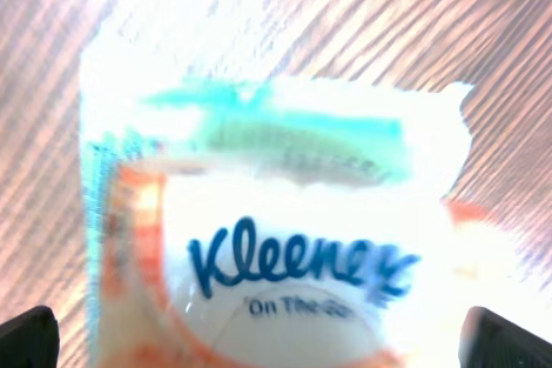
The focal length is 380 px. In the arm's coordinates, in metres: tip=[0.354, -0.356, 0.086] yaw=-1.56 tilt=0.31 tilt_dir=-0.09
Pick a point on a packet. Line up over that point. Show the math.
Packet: at (315, 258)
Going straight down, the gripper lands at: (244, 234)
Offset right in the picture ~ 0.034 m
Offset up in the picture ~ -0.011 m
Picture right, in the arm's axes = (cos(yaw), sin(yaw)) = (cos(-1.56), sin(-1.56)) = (0.011, -1.000)
Picture up, in the arm's axes = (-sin(yaw), cos(yaw)) = (1.000, 0.011)
Move = offset right * picture right + offset up * picture up = 0.034 * (0.011, -1.000) + (-0.011) * (1.000, 0.011) = (-0.011, -0.034) m
Target = tip + move = (0.354, -0.356) + (-0.011, -0.034) = (0.343, -0.390) m
Distance to move = sqrt((-0.011)**2 + (-0.034)**2) = 0.036 m
Lined up before moving (within 0.02 m)? 0.036 >= 0.02, so no
